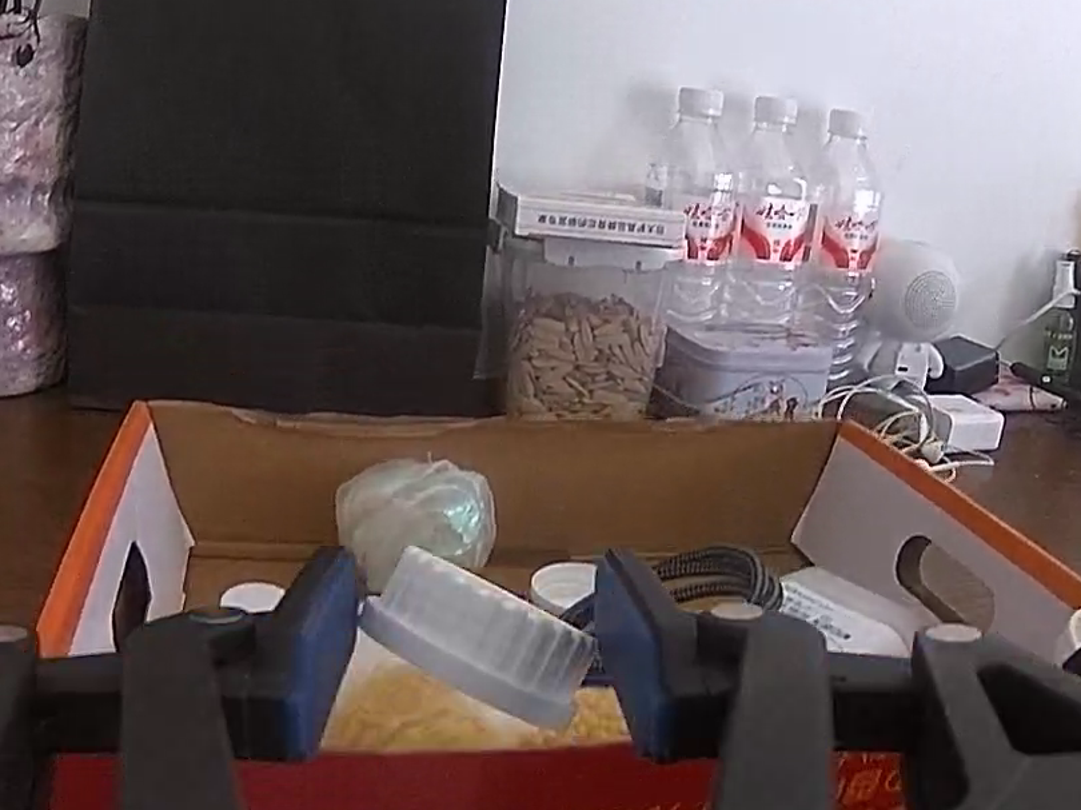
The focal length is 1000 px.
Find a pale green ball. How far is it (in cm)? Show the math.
Position in the image: (418, 509)
Edge pixels: (336, 535), (493, 503)
Span in the image = sqrt((493 - 336)**2 + (535 - 503)**2) = 160 px
Real span ~ 6.5 cm
Distance from the camera = focal length * real span / span in the image = 1000 * 6.5 / 160 = 40.6 cm
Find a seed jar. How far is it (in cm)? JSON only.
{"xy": [581, 330], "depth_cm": 63.0}
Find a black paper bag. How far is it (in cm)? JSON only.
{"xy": [287, 143], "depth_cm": 58.3}
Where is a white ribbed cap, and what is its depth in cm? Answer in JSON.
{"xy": [486, 635], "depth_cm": 13.8}
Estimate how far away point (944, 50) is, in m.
0.756
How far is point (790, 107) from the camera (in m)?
0.717
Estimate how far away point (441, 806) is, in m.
0.207
